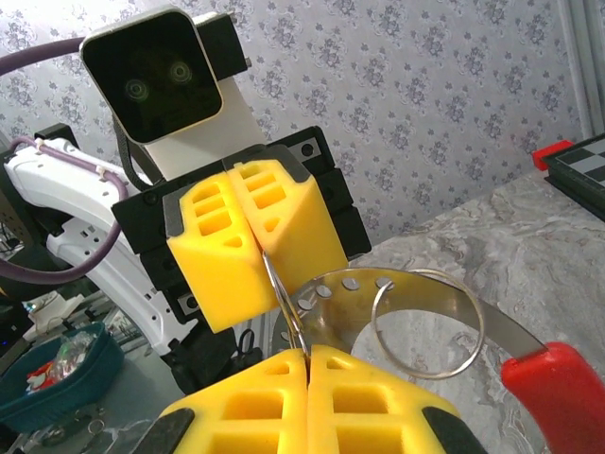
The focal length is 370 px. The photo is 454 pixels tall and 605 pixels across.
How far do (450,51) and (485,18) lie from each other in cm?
7.7

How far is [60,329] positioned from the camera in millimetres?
1193

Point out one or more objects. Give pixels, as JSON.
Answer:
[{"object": "keyring", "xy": [406, 287]}]

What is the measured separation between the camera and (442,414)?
0.199 feet

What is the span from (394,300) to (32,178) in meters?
0.39

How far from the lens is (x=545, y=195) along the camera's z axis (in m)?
0.61

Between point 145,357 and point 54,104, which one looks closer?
point 54,104

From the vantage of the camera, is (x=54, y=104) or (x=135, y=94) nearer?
(x=135, y=94)

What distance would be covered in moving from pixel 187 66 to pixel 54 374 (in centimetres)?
82.8

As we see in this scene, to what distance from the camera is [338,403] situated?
0.07m

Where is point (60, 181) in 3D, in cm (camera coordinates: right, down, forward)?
(-23.1, -4.4, 34.8)

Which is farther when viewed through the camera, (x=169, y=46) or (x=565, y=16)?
(x=565, y=16)

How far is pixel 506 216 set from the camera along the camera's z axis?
2.013ft

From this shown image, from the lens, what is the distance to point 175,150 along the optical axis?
16.7 centimetres

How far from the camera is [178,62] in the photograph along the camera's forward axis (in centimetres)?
14.1

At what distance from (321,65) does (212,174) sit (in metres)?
0.57

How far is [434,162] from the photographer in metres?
0.74

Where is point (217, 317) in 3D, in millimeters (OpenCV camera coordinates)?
(-26, 27, 111)
